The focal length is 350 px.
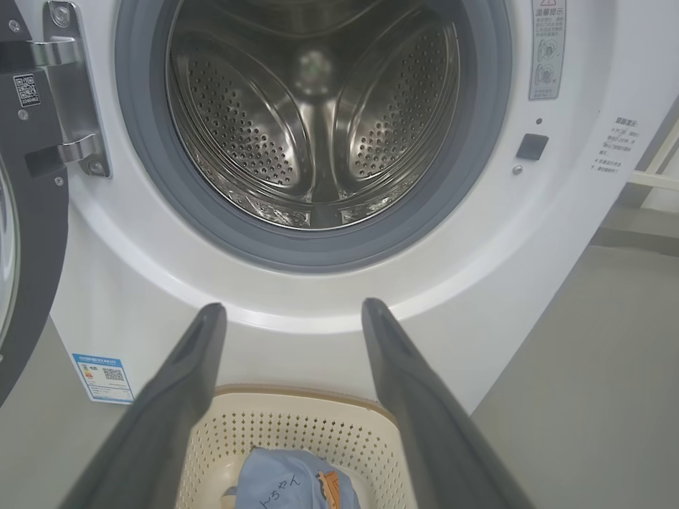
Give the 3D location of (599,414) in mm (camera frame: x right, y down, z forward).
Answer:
(485, 300, 682)

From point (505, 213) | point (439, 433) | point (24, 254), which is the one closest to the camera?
point (439, 433)

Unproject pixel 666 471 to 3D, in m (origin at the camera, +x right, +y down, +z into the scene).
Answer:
(0.547, 0.363, 0.600)

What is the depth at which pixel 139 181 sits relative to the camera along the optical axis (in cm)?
33.4

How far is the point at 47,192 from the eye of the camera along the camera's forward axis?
0.263 meters

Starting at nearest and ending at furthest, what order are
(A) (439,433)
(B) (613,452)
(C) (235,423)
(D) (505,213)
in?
(A) (439,433), (D) (505,213), (C) (235,423), (B) (613,452)

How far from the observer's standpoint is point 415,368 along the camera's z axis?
0.080 m

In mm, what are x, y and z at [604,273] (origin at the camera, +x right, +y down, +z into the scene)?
(818, 61, 1159)

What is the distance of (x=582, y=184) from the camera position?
346mm

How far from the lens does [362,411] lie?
1.496ft

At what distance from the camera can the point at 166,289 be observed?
38.2 centimetres

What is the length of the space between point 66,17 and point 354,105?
443 mm

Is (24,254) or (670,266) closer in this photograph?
(24,254)

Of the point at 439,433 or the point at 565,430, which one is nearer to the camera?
the point at 439,433

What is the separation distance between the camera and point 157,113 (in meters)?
0.307

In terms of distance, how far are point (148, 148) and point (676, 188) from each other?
178.5 centimetres

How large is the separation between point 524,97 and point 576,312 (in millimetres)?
822

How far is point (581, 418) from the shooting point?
667 millimetres

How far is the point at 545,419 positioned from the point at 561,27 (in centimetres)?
62.4

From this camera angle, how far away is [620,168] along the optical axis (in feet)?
1.117

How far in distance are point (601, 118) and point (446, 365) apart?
12.41 inches

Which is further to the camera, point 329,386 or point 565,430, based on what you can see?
point 565,430

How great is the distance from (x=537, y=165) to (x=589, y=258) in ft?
3.540
